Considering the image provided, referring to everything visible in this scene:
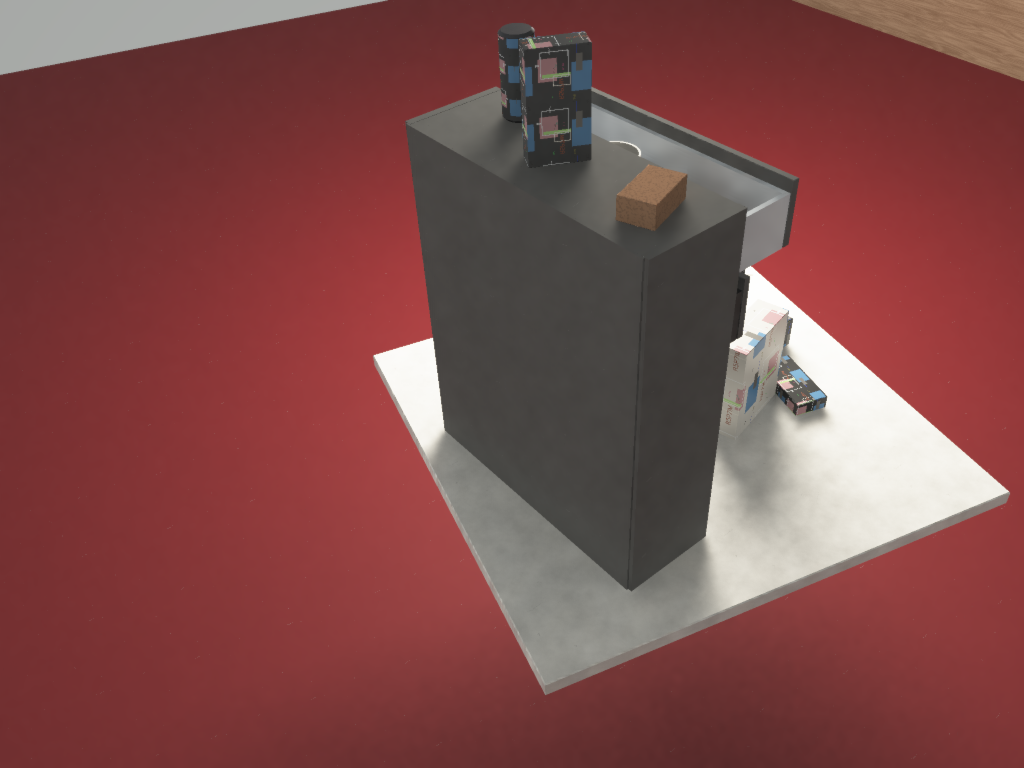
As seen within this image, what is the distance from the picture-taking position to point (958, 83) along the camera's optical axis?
461.0 cm

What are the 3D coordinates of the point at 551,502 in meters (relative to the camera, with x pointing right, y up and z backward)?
(0.068, -0.203, -1.657)

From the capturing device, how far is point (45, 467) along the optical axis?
2907 millimetres

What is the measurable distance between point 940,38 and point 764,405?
12.597 feet

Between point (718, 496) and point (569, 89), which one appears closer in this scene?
point (569, 89)

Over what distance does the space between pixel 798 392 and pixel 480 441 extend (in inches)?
24.82

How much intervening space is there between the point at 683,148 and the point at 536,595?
0.743 meters

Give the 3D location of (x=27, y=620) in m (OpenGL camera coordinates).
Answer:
(-1.243, -0.607, -2.481)

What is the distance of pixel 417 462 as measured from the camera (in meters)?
2.848

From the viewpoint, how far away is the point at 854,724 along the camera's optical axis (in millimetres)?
2158

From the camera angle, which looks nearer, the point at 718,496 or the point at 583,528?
the point at 583,528

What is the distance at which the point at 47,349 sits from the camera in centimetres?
335.3

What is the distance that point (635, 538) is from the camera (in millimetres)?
1495

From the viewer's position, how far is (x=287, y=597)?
2497 mm

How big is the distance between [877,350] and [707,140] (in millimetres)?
1956

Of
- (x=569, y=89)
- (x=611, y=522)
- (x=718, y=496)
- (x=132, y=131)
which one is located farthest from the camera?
(x=132, y=131)

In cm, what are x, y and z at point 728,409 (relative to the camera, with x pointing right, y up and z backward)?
(40.2, -4.7, -179.6)

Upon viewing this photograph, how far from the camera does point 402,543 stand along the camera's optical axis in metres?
2.616

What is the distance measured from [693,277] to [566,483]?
0.477 metres

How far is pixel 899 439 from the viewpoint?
1813 mm

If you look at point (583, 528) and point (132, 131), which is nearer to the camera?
point (583, 528)

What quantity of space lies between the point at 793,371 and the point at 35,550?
2.067 m

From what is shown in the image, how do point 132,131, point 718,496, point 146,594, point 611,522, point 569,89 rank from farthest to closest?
point 132,131, point 146,594, point 718,496, point 611,522, point 569,89
